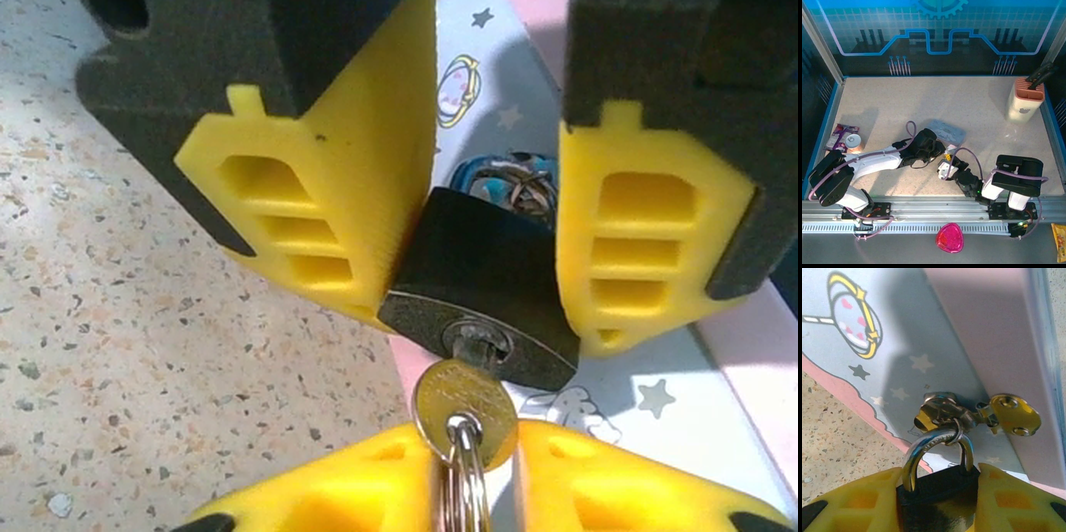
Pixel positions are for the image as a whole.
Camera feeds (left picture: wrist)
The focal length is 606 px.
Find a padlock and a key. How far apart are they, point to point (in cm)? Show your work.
Padlock: at (481, 275), depth: about 9.5 cm
Key: at (466, 414), depth: about 8.5 cm
Offset across the image: about 1.9 cm
Depth offset = 9.5 - 8.5 = 1.0 cm
Straight-line distance = sqrt(offset across the image^2 + depth offset^2) = sqrt(1.9^2 + 1.0^2) = 2.1 cm
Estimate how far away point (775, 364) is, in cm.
9.7
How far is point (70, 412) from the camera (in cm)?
13.1
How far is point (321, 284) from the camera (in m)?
0.093
